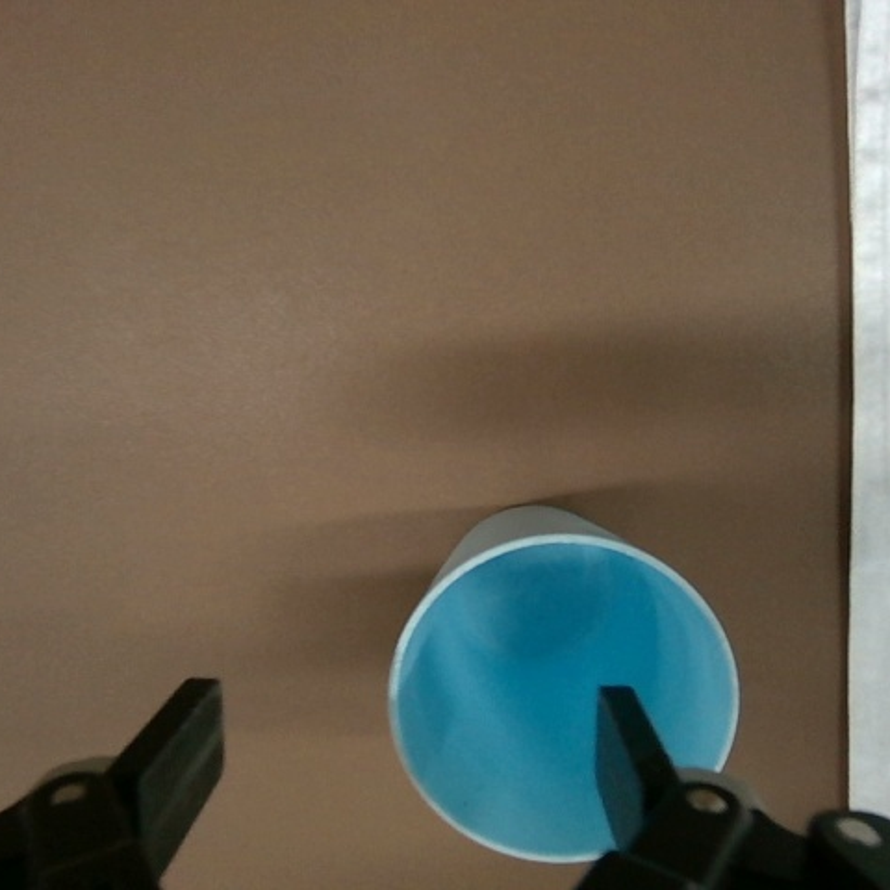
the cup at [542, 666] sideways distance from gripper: right: 0.039m
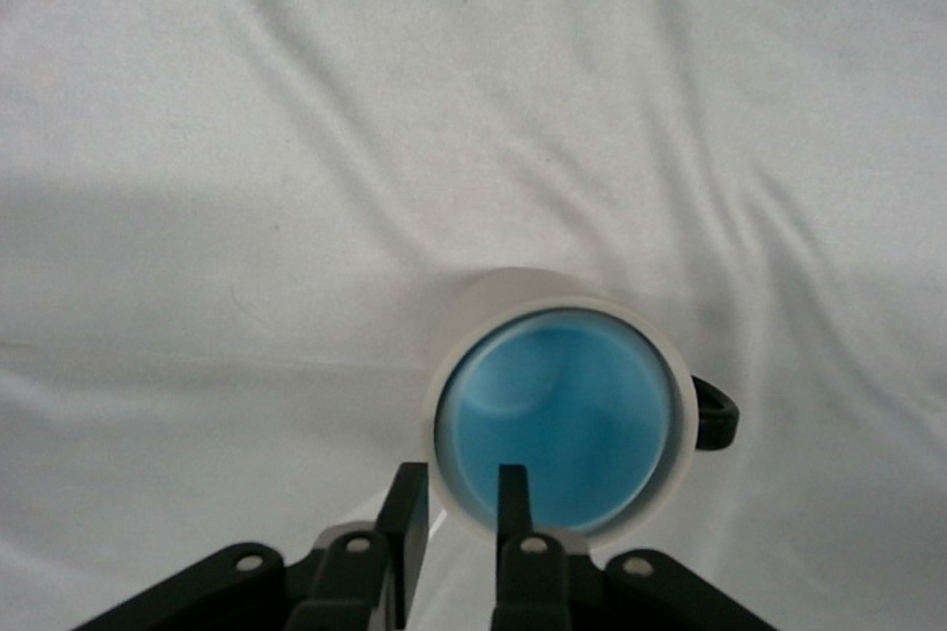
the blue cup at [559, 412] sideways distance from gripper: right: 0.035m
